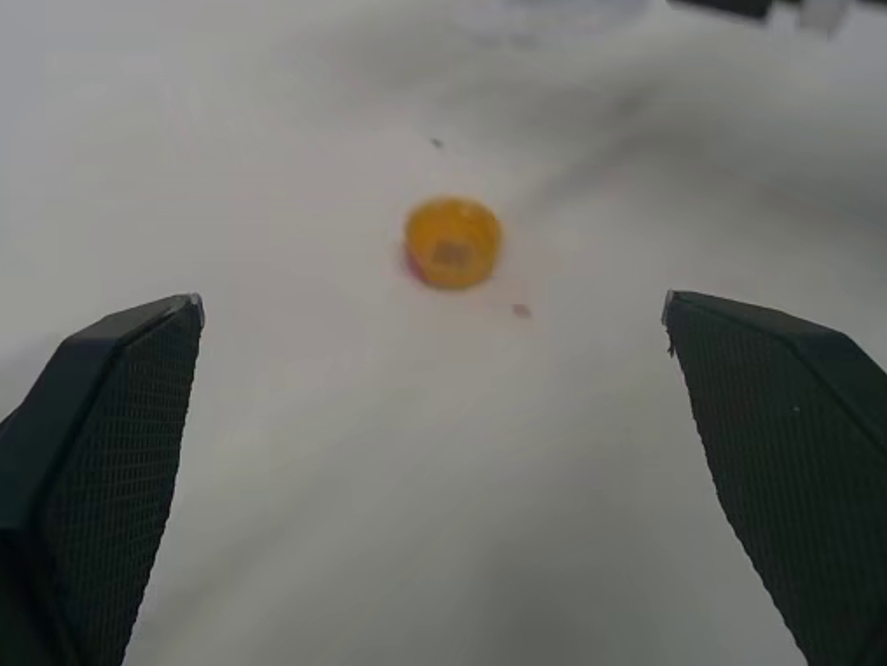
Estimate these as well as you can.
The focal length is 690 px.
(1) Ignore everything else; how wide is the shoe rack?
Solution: shoe rack not visible
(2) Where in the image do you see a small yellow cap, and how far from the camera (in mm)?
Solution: <454, 242>, 206 mm
